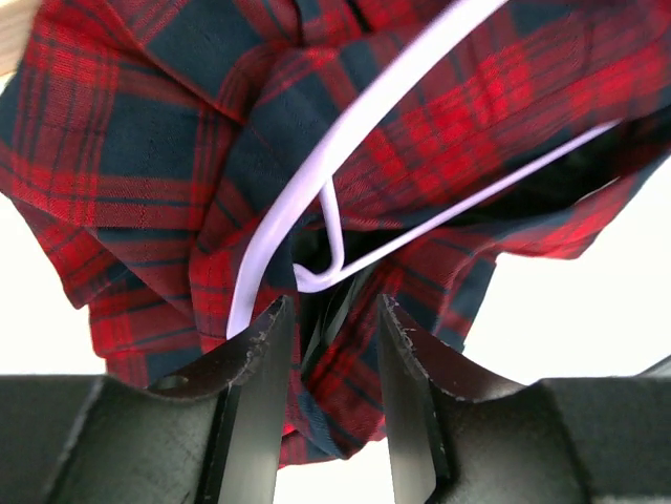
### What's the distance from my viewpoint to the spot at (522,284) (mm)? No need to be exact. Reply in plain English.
It's about 285 mm away.

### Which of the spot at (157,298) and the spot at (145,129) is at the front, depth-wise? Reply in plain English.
The spot at (145,129) is nearer.

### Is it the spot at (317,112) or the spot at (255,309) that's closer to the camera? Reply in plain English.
The spot at (255,309) is in front.

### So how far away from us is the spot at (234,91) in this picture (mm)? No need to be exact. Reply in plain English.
It's roughly 214 mm from the lens.

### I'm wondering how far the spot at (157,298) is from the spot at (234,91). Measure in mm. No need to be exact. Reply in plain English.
approx 127 mm

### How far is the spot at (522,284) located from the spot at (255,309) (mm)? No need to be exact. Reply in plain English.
I'd say 202 mm.

